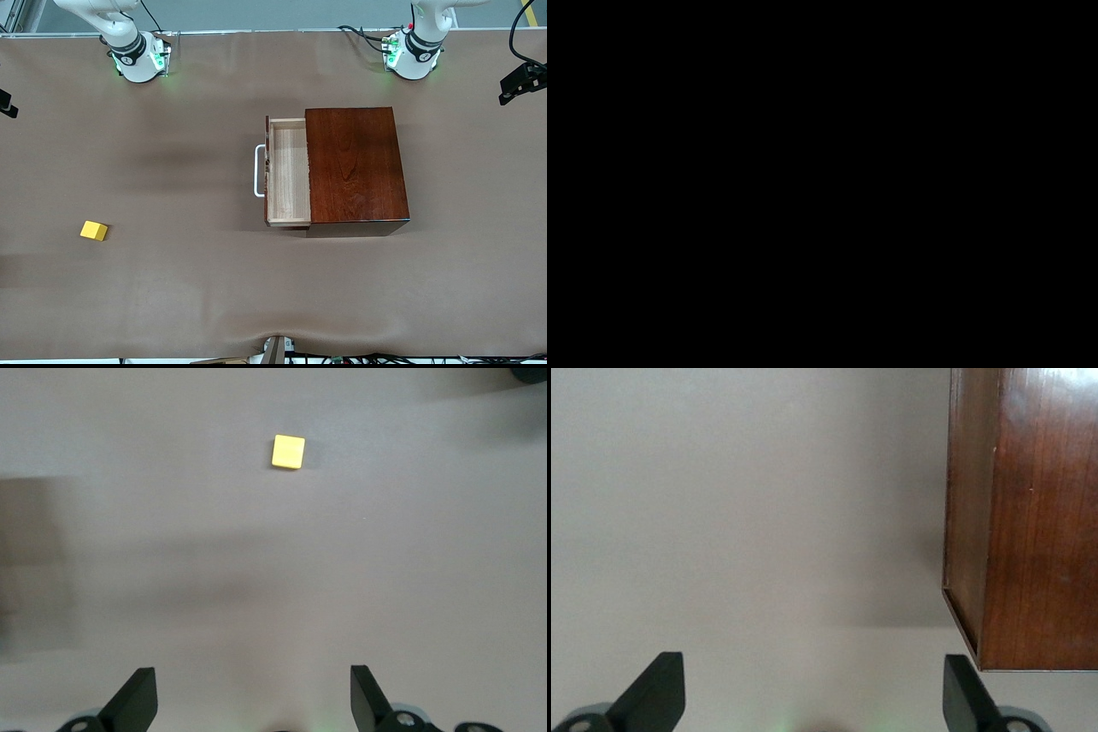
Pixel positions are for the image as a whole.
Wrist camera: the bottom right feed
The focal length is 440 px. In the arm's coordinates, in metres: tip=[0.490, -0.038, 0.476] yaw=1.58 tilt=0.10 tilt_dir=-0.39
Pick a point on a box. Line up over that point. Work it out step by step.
Box: pixel (1087, 496)
Where the gripper would land: (848, 493)
Gap right in the image ≈ 0.233 m
Gap up in the image ≈ 0.025 m
Image right, in the arm's axes = (cos(yaw), sin(yaw)) = (cos(1.58), sin(1.58)) = (-0.009, 1.000)
Image up, in the arm's axes = (-sin(yaw), cos(yaw)) = (-1.000, -0.009)
Move = gap right * image right + gap up * image up = 0.233 * (-0.009, 1.000) + 0.025 * (-1.000, -0.009) = (-0.027, 0.233) m
New position = tip + move = (0.490, -0.038) + (-0.027, 0.233) = (0.463, 0.195) m
Distance to move = sqrt((-0.027)^2 + 0.233^2) = 0.235 m
Lined up to begin with (within 0.02 m)? 0.235 >= 0.02, so no
